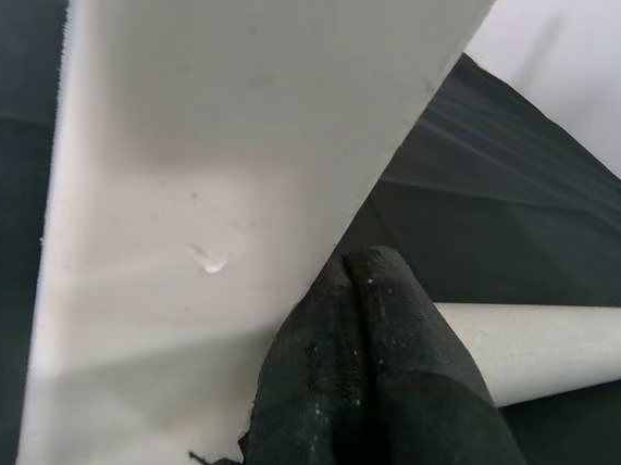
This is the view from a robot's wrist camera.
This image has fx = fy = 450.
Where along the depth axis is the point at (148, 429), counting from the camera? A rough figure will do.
9 centimetres
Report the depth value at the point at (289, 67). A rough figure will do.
6 centimetres
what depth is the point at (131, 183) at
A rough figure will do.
6 centimetres
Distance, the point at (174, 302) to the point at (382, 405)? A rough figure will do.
4 centimetres
